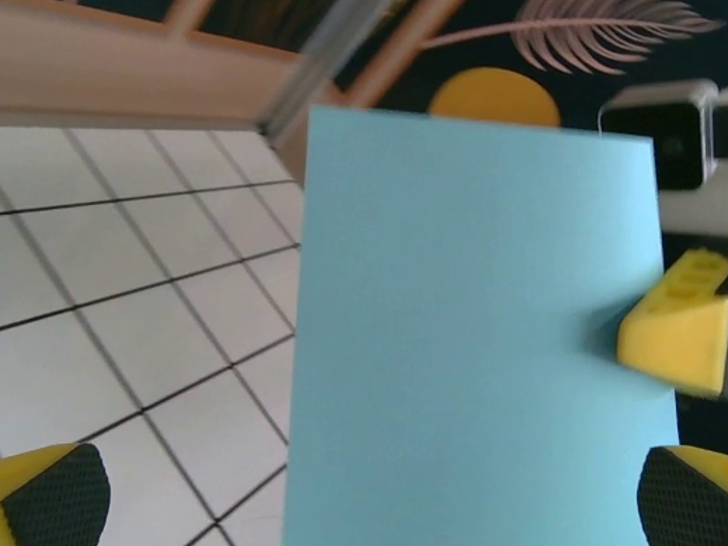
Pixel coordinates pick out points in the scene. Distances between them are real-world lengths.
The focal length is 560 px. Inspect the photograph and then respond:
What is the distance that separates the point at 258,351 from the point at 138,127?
306 millimetres

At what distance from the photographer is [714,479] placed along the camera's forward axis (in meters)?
0.076

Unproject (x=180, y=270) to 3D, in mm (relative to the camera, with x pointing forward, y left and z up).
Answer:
(541, 179, 3)

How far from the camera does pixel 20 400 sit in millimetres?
370

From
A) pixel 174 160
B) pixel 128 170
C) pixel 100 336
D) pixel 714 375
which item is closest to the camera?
pixel 714 375

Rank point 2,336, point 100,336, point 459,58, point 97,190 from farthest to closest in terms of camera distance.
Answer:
point 459,58 > point 97,190 > point 100,336 > point 2,336

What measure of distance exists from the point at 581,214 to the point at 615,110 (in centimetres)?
7.7

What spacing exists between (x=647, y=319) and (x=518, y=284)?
0.146 feet

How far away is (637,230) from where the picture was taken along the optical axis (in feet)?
0.646

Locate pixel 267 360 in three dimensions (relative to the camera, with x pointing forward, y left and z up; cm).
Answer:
(54.3, 9.4, -8.5)

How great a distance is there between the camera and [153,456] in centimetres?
40.7

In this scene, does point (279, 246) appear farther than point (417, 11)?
No

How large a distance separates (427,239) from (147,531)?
0.304 m

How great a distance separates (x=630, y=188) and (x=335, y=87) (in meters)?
0.698

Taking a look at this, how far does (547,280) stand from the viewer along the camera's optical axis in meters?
0.196

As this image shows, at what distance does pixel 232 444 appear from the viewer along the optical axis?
18.00 inches

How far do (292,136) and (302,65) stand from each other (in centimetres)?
11.4

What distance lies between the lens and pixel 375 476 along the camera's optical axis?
0.210 m

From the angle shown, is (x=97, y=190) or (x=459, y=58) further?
(x=459, y=58)

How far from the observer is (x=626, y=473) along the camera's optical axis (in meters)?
0.207

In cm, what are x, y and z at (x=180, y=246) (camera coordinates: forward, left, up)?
(56.1, 18.6, 2.7)

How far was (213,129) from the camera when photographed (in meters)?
0.741

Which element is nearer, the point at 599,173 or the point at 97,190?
the point at 599,173
